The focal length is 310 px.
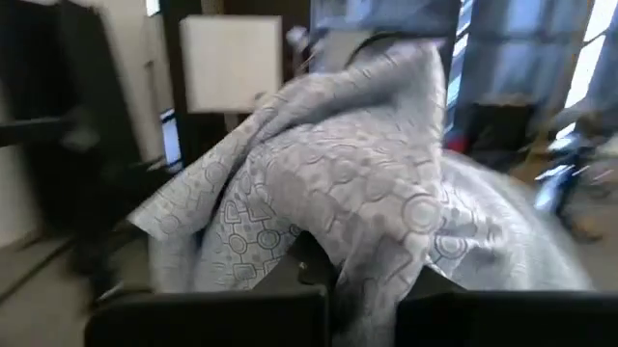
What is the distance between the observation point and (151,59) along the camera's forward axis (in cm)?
316.8

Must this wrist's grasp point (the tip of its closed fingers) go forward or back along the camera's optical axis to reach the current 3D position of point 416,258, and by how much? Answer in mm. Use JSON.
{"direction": "back", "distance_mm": 40}

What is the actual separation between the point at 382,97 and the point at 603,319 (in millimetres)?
97

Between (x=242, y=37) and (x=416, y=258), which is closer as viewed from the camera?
(x=416, y=258)

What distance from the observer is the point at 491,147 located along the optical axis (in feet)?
7.337

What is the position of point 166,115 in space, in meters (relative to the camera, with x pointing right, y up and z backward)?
(-1.552, 0.631, -3.310)

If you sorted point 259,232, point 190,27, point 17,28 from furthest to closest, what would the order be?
point 190,27, point 17,28, point 259,232

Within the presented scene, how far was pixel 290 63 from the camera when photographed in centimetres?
324.1

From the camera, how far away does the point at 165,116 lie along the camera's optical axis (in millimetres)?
3315

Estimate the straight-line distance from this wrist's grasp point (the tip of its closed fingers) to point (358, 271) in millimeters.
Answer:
36

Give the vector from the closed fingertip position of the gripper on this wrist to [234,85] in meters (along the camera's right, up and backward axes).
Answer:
(-0.814, 0.932, -3.089)

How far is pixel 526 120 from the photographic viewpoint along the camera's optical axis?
2.167 m

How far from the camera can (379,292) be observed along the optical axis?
65mm

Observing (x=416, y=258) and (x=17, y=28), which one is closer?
(x=416, y=258)

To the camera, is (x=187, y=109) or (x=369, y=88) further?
(x=187, y=109)

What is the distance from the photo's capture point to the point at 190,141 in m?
3.348

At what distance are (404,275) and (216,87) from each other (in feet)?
11.196

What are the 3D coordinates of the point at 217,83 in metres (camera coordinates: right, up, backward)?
(-0.968, 0.930, -3.184)

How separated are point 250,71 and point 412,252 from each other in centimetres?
334.0

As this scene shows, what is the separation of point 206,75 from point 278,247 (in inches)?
133.18

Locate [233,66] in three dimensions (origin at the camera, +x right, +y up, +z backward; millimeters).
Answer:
(-802, 1085, -3148)

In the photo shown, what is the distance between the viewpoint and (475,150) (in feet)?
7.342

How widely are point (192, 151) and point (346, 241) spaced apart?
356.4 cm

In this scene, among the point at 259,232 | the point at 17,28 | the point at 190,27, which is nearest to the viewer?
the point at 259,232

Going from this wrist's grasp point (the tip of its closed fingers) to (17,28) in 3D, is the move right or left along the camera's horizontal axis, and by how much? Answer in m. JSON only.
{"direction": "left", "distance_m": 1.983}

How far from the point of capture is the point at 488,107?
212.3 centimetres

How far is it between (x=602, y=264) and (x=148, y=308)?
10.853 feet
